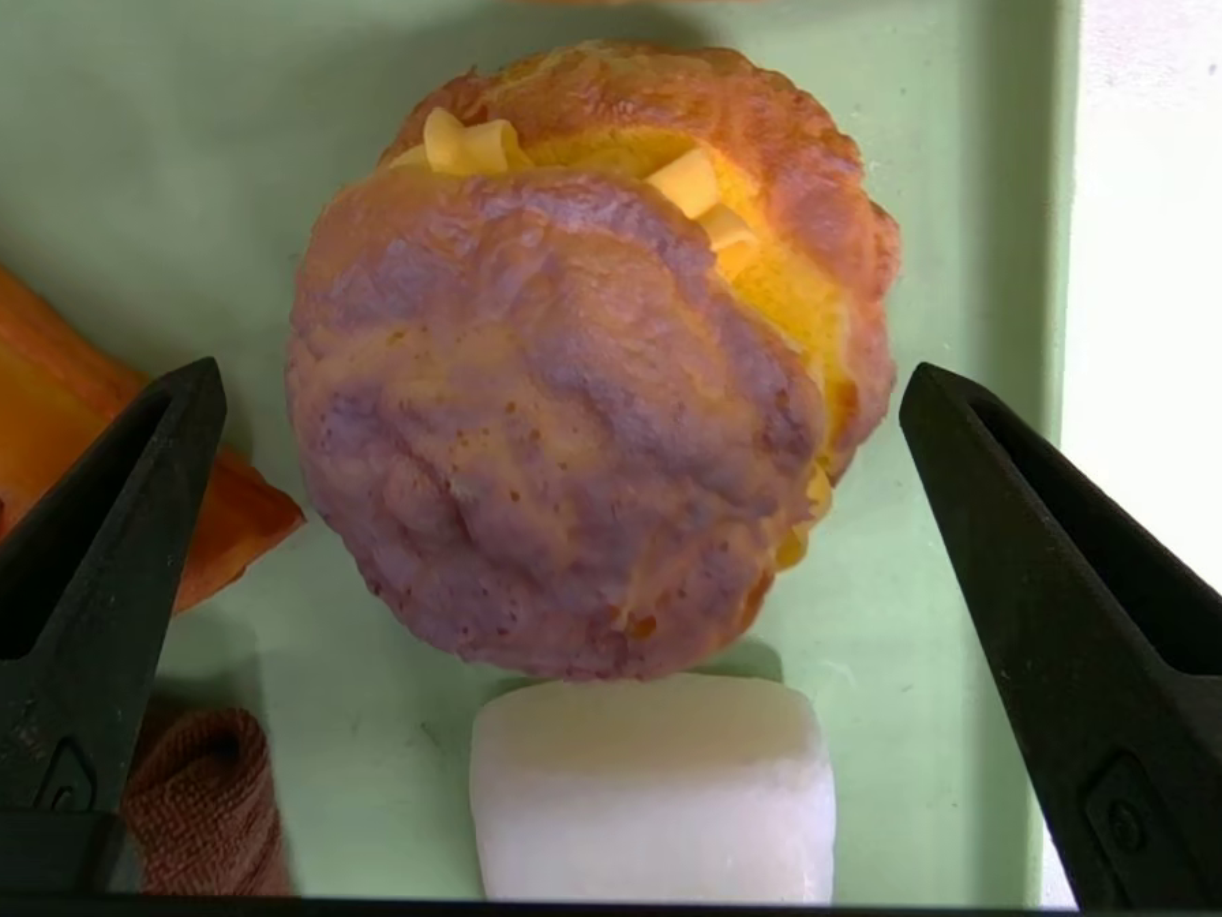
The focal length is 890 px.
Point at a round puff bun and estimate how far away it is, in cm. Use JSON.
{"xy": [588, 393], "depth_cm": 8.2}
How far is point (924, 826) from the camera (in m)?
0.178
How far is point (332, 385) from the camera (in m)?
0.084
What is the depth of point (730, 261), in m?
0.083
